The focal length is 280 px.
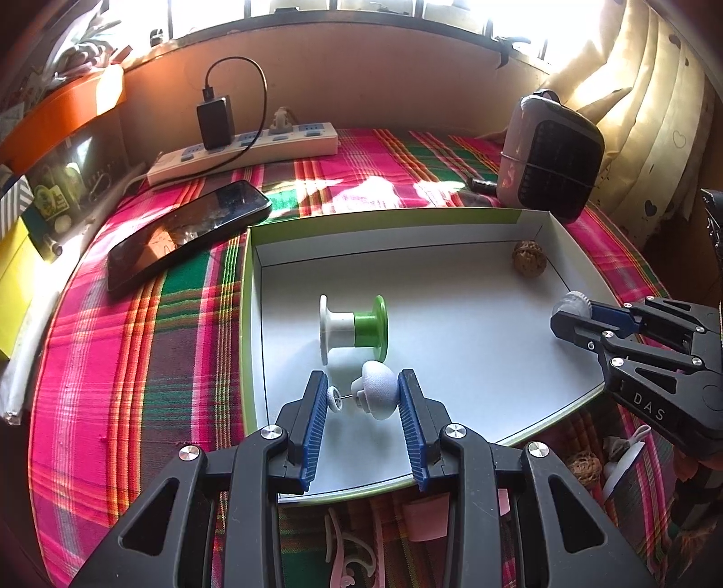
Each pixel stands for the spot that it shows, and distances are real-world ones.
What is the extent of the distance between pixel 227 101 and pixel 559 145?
1.209 ft

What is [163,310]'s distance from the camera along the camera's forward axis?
0.513ft

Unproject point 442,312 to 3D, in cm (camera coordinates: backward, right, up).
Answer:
(-16.6, 5.0, -0.3)

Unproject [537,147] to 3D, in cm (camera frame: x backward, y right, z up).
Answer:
(-18.6, 16.2, 14.6)

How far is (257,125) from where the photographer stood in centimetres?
37.1

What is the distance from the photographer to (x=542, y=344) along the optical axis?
0.510 feet

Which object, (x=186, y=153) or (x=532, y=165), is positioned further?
(x=186, y=153)

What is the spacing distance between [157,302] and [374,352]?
0.15 metres

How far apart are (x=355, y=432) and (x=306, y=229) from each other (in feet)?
0.39

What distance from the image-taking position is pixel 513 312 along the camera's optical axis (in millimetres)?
170

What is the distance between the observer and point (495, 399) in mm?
133

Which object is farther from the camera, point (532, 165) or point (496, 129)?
point (496, 129)

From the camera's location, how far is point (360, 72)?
0.33m

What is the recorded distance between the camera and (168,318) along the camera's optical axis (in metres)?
0.15

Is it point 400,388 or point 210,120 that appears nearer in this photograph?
point 400,388

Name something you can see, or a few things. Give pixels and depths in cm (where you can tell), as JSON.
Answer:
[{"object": "white-and-green spool", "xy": [353, 328], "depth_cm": 12.5}, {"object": "phone", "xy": [185, 233], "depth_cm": 18.9}, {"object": "shallow green-edged white box", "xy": [479, 226], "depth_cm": 19.2}, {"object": "white cable", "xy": [641, 433]}, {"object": "white mushroom-shaped pin", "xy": [375, 394], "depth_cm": 10.4}, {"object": "walnut", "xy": [528, 257], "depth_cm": 17.6}]

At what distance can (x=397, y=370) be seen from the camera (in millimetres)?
142

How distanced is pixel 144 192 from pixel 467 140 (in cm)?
50.9
